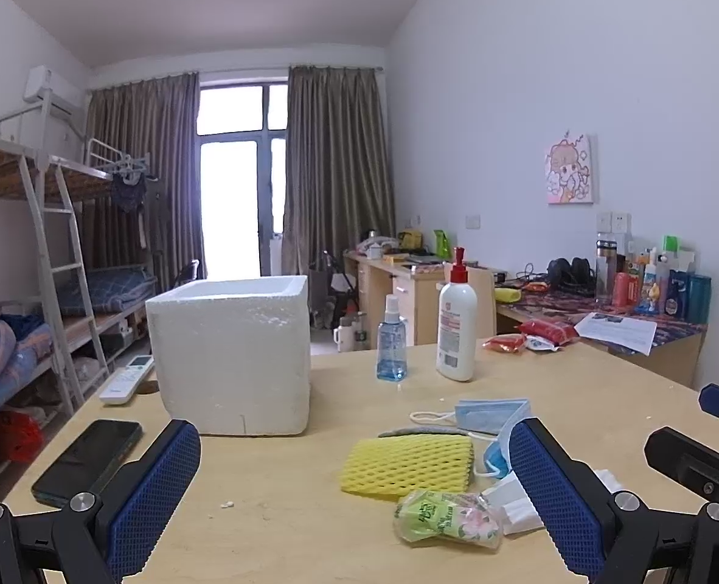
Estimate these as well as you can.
Operator: Camera distance of pixel (433, 232)?
Robot: roughly 2.96 m
Operator: Give the depth of pixel (463, 97) relative to the camera.
Robot: roughly 2.24 m
Operator: Give the depth of pixel (59, 314) relative to the camera.
Robot: roughly 1.35 m
Operator: is pixel (593, 336) behind pixel (246, 404) depth-wise
Return a boolean.
Robot: true
Operator: Checking: how far is pixel (343, 210) from my camera right now?
Robot: roughly 3.78 m
Operator: From the camera, how far is pixel (547, 74)?
Robot: roughly 1.42 m
